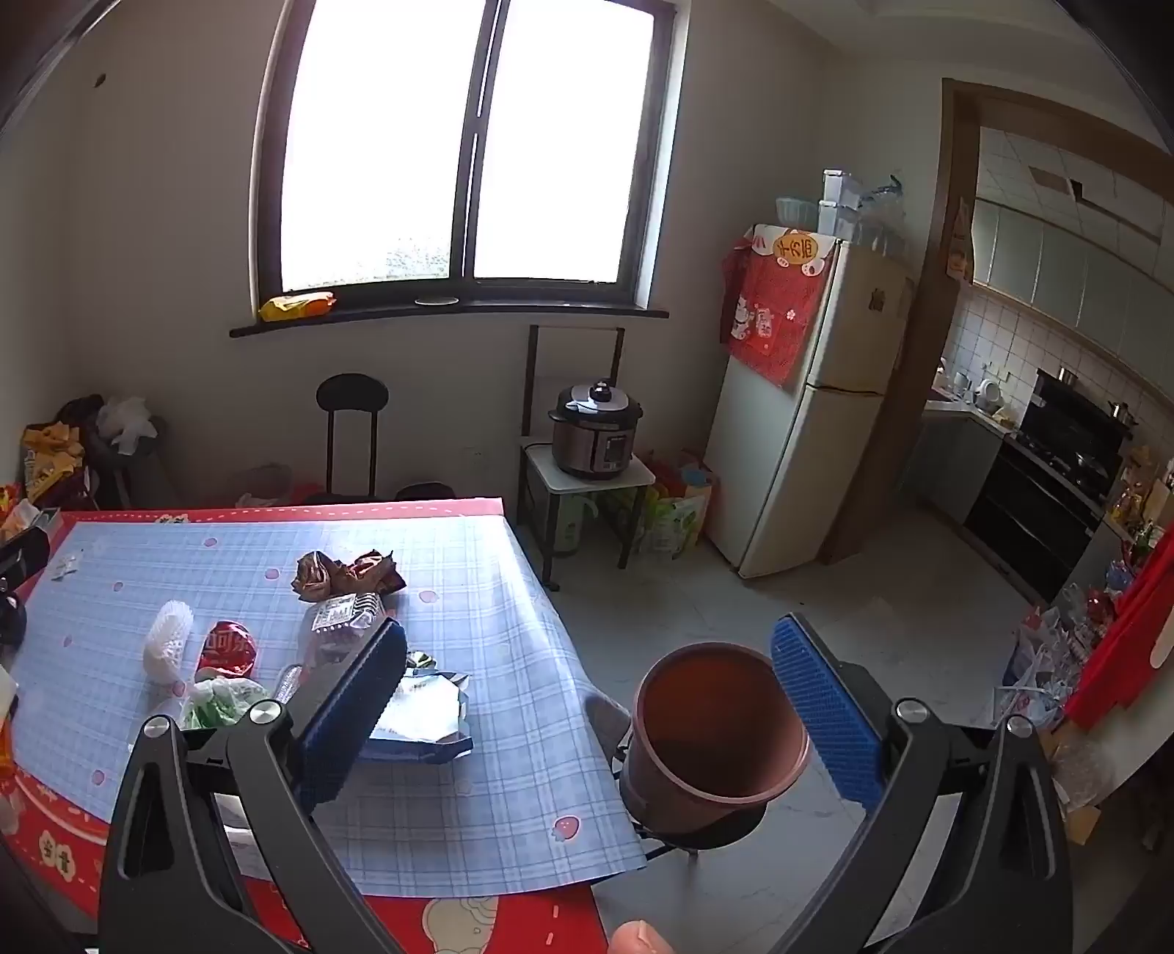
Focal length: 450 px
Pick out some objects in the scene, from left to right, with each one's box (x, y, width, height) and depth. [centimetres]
- red snack package: [197, 621, 59, 57]; 42.5 cm
- yellow snack bag: [259, 292, 76, 29]; 112.1 cm
- crumpled brown paper bag: [291, 550, 115, 52]; 49.7 cm
- black chair: [304, 374, 85, 132]; 122.8 cm
- black chair: [395, 481, 62, 21]; 164.6 cm
- electric pressure cooker: [549, 380, 94, 100]; 139.5 cm
- brown plastic bucket: [620, 642, 190, 193]; 67.6 cm
- white refrigerator: [704, 243, 209, 335]; 151.9 cm
- clear plastic container: [776, 197, 43, 34]; 129.1 cm
- clear plastic container: [823, 170, 41, 40]; 106.9 cm
- clear plastic container: [853, 216, 52, 43]; 116.0 cm

